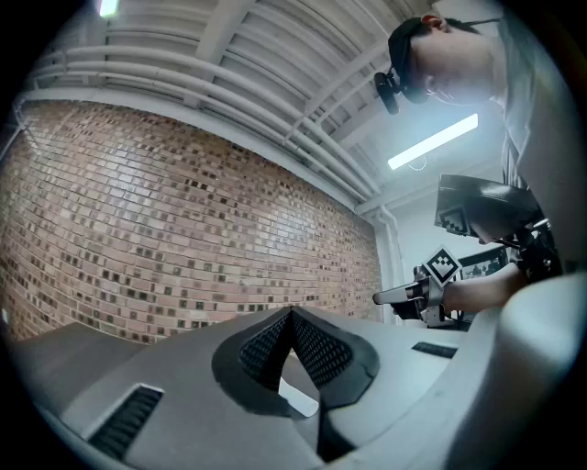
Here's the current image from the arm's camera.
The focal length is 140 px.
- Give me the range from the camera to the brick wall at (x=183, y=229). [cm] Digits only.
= 74.2
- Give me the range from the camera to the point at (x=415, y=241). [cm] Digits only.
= 181.8
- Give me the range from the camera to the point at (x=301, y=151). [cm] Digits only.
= 140.6
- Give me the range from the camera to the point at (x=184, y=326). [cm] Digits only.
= 57.9
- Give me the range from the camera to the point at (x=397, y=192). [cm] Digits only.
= 184.1
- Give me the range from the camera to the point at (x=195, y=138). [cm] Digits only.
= 92.9
